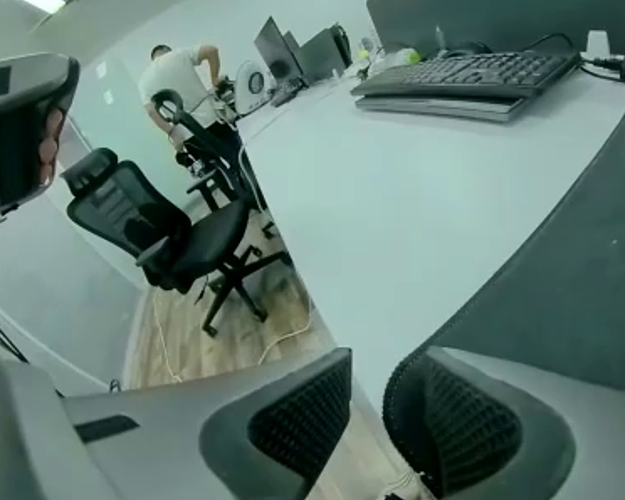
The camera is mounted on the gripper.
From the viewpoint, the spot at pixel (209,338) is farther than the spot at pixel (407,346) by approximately 56.3 inches.
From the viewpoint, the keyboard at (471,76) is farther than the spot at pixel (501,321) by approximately 5.1 inches.
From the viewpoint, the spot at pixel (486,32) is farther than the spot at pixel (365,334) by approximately 7.4 inches.
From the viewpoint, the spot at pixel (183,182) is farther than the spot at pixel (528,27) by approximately 129.5 inches.
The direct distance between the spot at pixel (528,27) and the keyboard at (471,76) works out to 10.7 inches.
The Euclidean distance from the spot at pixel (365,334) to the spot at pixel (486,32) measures 25.2 inches.
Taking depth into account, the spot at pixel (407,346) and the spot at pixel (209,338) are 65.2 inches apart.
